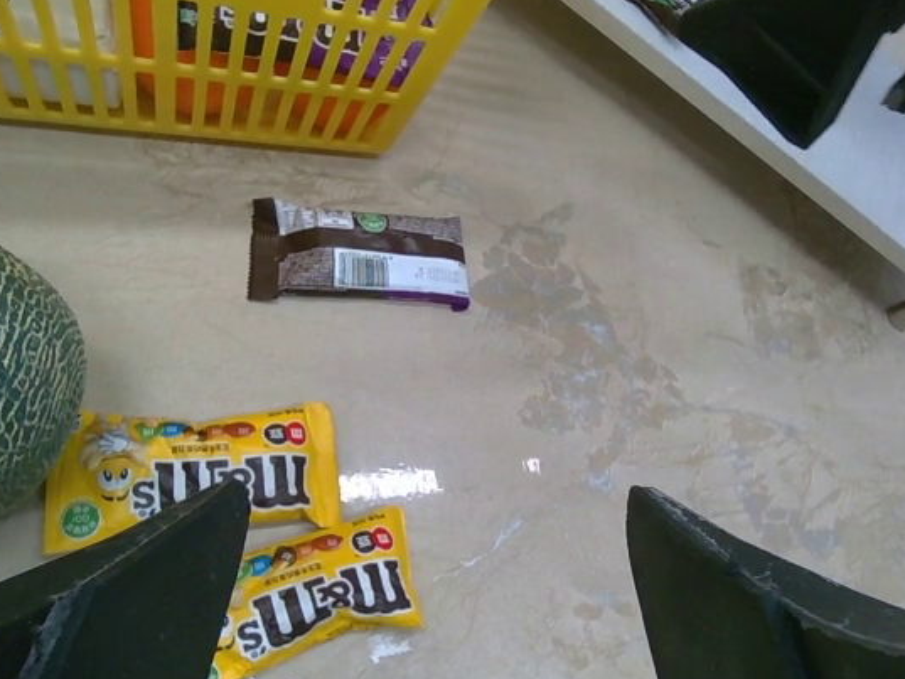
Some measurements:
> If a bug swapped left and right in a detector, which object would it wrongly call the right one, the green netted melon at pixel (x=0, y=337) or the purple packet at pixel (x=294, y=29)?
the green netted melon
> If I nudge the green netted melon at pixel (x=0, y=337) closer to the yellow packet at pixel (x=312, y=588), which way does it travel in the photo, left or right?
right
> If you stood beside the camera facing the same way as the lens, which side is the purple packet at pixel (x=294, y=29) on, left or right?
left
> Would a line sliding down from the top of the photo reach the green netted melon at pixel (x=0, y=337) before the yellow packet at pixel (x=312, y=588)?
yes
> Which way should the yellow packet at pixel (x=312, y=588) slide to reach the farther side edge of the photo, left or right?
right
